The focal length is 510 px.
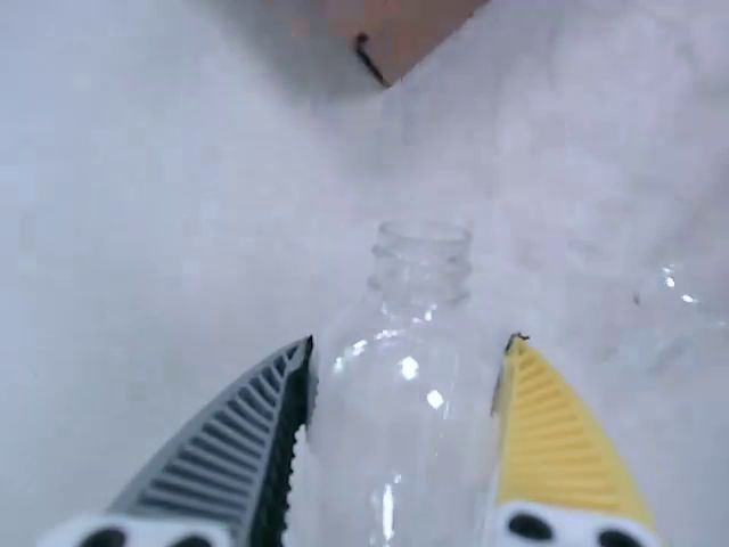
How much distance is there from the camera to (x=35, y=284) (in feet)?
0.842

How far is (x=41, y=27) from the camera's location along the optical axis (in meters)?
0.245

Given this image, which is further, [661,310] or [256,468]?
[661,310]

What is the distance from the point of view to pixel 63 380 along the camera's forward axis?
0.257 meters

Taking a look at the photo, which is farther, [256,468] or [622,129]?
[622,129]

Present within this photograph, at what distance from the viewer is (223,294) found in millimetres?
231

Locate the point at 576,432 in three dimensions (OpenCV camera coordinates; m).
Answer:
(0.039, 0.029, 0.096)

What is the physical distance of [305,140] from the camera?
0.721 ft

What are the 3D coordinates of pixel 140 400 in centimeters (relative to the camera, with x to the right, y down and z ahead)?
(-10.8, 6.0, 24.7)

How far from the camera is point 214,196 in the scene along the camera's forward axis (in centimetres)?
23.1

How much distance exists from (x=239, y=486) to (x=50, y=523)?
253 millimetres

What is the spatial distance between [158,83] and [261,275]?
3.92 inches

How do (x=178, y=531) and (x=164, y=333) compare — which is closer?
(x=178, y=531)

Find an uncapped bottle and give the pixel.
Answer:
(422, 275)

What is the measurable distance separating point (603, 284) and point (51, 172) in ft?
0.831

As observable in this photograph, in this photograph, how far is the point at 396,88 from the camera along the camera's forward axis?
0.687ft

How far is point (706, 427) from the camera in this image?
0.189 meters

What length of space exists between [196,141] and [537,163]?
14.7 centimetres
